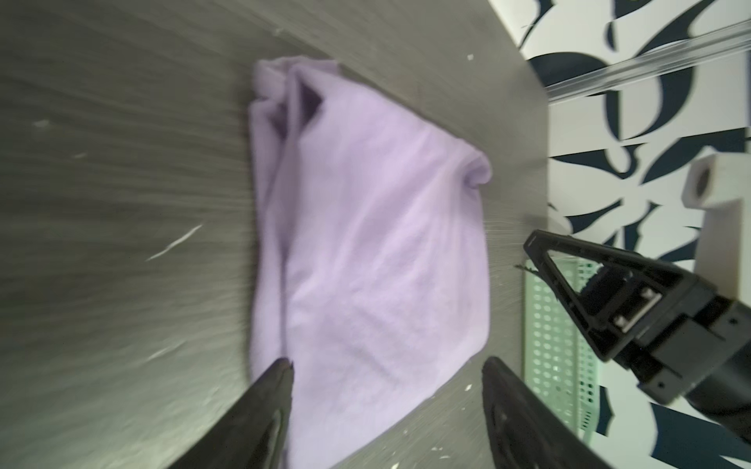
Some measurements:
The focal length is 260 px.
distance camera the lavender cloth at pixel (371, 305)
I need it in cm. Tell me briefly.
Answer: Around 18.6 cm.
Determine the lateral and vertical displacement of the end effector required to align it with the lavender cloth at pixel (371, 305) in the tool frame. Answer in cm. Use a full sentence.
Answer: It's 0.7 cm left and 4.3 cm down in the gripper's frame.
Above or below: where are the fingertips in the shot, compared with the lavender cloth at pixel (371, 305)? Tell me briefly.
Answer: In the shot, the fingertips are below the lavender cloth at pixel (371, 305).
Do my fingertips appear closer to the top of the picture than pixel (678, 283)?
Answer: No.
